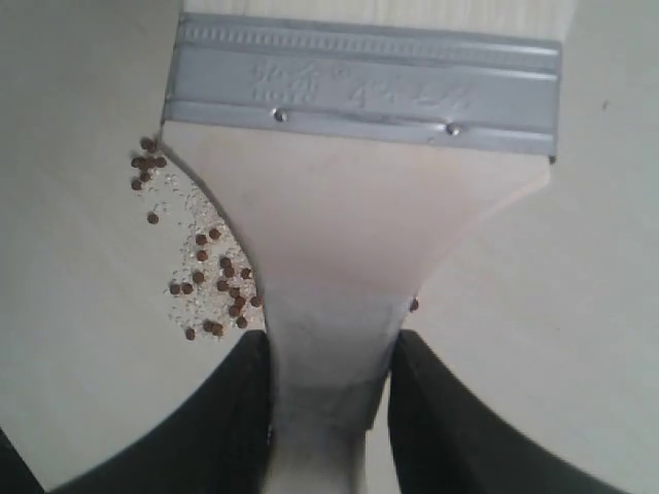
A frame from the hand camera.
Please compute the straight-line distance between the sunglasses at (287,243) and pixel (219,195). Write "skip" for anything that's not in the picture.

skip

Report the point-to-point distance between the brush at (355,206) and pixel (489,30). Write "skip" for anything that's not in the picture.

1.6 inches

